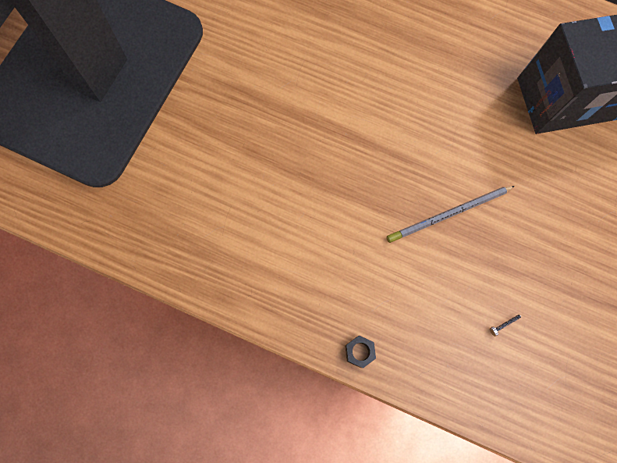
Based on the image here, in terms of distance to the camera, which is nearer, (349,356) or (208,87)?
(349,356)

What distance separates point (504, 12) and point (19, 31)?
0.535 metres

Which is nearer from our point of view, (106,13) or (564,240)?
(564,240)

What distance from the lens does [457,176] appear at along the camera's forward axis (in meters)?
0.549

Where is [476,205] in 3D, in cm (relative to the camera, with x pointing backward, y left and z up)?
(-53.7, -17.0, 2.6)

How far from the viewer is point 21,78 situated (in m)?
0.547

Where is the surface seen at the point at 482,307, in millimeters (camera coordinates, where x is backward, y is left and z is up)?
(-516, -169, -74)

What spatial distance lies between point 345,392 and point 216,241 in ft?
2.760

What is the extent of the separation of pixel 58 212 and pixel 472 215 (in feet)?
1.354

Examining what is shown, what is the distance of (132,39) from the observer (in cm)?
56.4

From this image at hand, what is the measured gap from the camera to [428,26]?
0.593m

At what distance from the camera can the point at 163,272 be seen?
1.682 feet

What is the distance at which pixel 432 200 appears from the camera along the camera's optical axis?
54.1 cm

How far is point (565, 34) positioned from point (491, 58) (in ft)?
0.351

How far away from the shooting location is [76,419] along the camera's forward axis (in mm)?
1219

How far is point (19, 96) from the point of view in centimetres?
54.2

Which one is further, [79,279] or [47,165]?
[79,279]

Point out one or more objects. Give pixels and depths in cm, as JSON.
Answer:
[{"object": "bolt", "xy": [496, 329], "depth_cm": 50.1}, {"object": "nut", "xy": [370, 349], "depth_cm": 48.8}, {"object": "pencil", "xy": [448, 214], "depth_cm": 53.0}]
